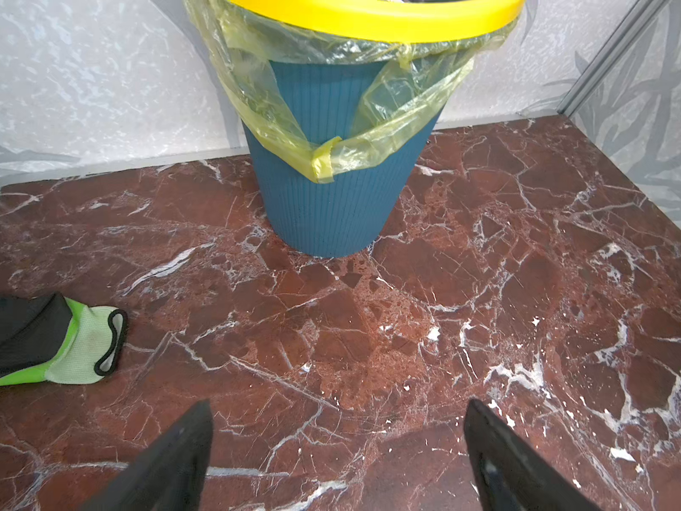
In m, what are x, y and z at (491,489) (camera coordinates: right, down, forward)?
(0.043, 0.062, 0.081)

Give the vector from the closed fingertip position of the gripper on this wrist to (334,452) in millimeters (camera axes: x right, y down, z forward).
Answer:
(-5, 146, 212)

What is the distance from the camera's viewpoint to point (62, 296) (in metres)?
0.332

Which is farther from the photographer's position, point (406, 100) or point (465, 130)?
point (465, 130)

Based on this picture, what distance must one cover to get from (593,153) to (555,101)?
0.584ft

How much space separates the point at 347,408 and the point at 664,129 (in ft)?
2.655

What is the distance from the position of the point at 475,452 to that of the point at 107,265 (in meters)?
0.457

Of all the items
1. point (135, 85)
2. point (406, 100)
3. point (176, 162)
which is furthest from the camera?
point (176, 162)

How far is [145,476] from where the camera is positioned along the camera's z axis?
0.210ft

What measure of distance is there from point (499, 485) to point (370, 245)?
0.370m

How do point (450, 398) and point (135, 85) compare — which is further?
point (135, 85)

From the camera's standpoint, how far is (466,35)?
0.172 metres

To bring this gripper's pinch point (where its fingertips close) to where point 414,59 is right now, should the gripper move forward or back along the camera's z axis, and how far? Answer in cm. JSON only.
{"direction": "forward", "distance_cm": 8.8}

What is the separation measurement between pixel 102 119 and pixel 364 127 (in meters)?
0.445

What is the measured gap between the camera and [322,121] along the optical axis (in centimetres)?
22.4

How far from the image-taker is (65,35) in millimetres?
346

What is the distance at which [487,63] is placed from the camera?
575mm

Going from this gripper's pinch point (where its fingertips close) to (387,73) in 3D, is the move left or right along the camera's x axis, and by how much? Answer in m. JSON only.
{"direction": "right", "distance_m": 0.032}

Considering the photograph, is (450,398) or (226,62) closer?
(226,62)

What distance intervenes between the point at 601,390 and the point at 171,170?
0.690m

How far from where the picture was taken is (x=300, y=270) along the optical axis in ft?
1.338

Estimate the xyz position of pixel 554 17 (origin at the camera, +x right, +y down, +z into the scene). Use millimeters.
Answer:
(404, -419, 541)

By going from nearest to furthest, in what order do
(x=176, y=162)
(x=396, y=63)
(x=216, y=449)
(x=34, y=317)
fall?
(x=396, y=63), (x=216, y=449), (x=34, y=317), (x=176, y=162)

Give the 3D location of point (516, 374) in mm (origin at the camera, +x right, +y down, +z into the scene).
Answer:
(227, 144, 372)

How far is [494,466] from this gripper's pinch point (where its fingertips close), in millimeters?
46

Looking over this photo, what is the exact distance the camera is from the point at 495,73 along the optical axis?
601 millimetres

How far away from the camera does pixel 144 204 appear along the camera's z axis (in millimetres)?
431
